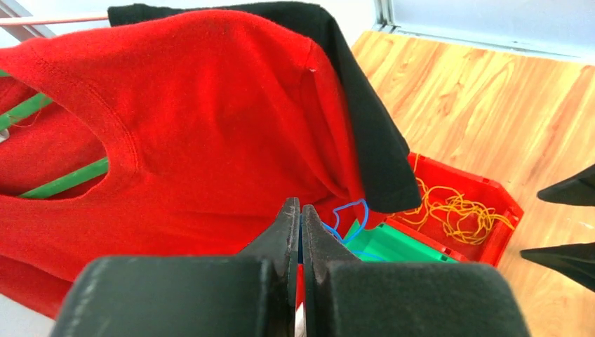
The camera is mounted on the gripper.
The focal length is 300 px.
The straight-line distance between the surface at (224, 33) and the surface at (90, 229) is 27.8 centimetres.
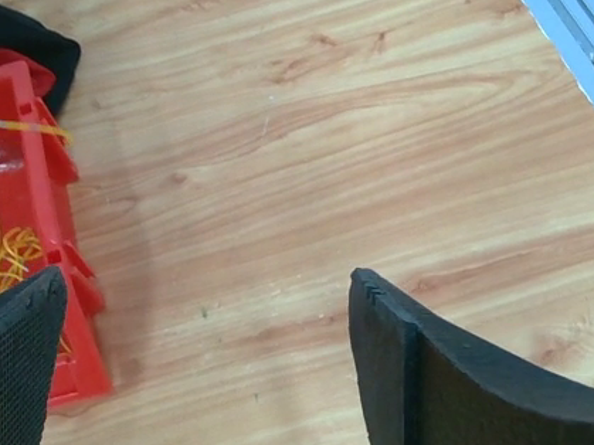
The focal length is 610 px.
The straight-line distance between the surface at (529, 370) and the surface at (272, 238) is 27.4 centimetres.
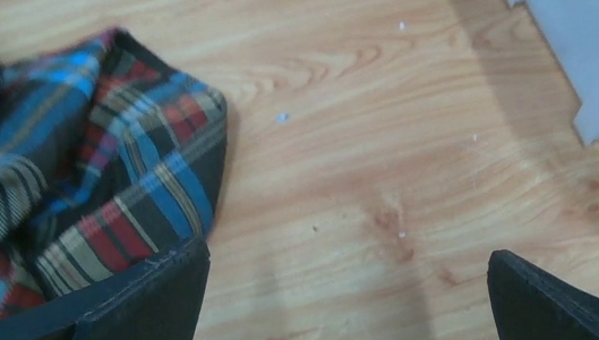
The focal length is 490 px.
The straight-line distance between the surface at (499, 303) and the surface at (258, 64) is 18.2 centimetres.
